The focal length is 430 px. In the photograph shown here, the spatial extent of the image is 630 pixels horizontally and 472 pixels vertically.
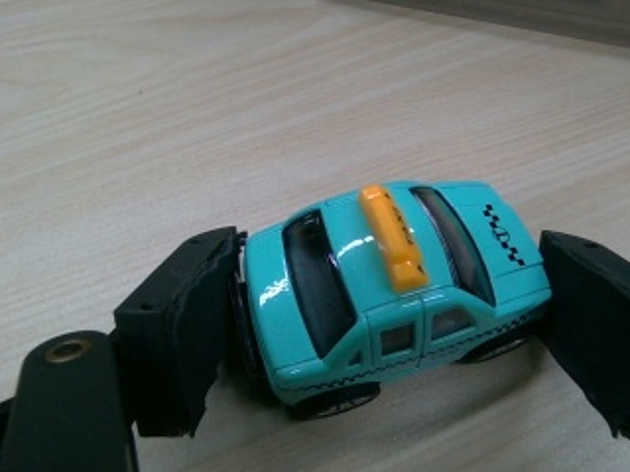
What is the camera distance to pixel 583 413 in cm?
9.1

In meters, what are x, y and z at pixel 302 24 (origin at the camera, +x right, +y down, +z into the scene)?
(-0.005, -0.081, 0.164)

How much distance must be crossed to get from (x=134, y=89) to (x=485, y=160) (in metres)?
0.12

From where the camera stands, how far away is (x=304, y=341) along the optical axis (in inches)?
2.91

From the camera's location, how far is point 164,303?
0.217 ft

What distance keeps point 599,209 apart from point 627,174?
0.02m

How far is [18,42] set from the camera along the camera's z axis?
0.540ft

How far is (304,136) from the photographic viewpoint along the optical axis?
13.6 cm

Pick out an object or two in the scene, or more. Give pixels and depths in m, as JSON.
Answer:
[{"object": "turquoise toy taxi", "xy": [396, 286], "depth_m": 0.072}]

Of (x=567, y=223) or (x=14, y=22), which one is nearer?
(x=567, y=223)

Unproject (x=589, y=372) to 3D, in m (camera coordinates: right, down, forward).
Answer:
(0.048, 0.024, 0.071)

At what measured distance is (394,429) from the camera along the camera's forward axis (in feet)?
0.30

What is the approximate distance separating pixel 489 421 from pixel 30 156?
0.15 metres

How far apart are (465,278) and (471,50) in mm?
113

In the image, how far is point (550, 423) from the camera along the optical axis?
90mm

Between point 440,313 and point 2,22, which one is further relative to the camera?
point 2,22

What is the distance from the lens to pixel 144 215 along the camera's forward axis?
0.408 feet

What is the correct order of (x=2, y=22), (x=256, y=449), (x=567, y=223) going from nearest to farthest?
(x=256, y=449), (x=567, y=223), (x=2, y=22)
